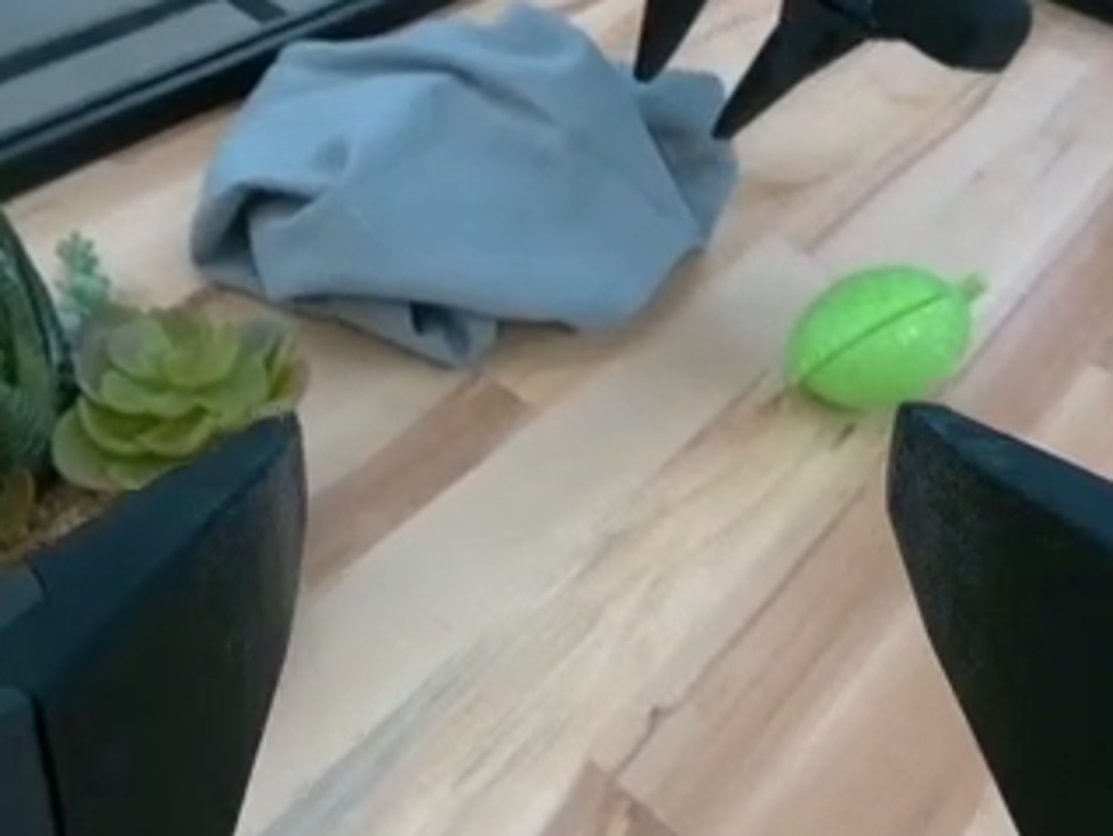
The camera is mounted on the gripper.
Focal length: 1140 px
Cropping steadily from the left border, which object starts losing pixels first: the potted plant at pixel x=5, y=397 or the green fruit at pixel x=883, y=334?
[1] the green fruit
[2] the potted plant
[2] the potted plant
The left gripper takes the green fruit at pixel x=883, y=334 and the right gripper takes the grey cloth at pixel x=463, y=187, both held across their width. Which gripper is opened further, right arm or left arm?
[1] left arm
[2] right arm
[2] right arm
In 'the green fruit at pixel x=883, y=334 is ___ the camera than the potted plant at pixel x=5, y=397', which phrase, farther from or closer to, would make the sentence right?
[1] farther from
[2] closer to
[1] farther from
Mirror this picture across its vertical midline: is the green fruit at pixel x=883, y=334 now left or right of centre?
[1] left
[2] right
[1] left
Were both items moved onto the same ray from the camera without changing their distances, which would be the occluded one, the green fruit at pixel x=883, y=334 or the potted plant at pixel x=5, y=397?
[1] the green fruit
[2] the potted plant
[1] the green fruit
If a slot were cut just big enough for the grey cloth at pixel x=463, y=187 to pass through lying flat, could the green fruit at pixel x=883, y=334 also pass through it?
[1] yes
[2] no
[1] yes
